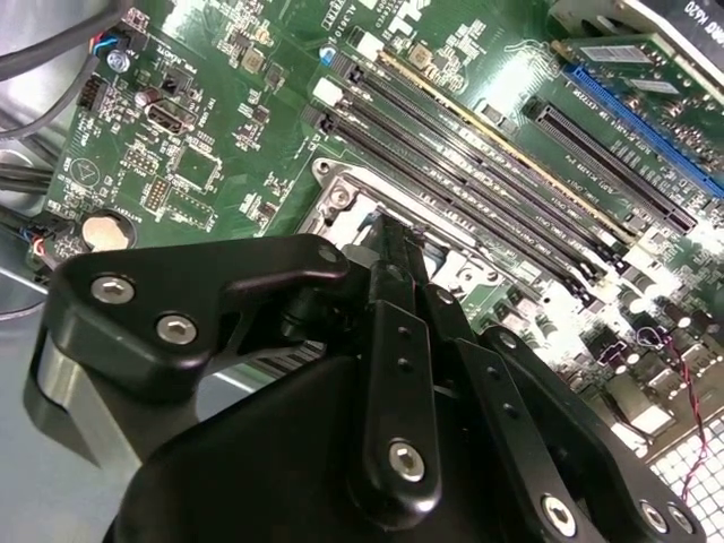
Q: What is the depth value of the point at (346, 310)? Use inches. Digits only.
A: 4.4
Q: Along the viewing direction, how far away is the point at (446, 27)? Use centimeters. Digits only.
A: 16.5
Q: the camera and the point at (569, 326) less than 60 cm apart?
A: yes
